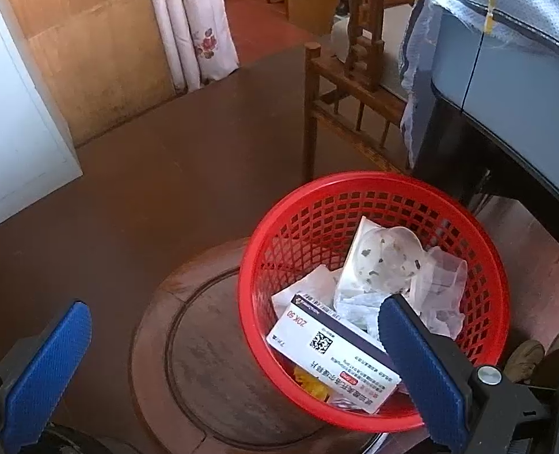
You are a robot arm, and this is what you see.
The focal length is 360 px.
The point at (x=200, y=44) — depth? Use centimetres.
139 centimetres
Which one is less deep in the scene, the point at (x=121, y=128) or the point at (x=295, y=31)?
the point at (x=121, y=128)
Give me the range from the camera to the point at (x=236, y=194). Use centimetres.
104 centimetres
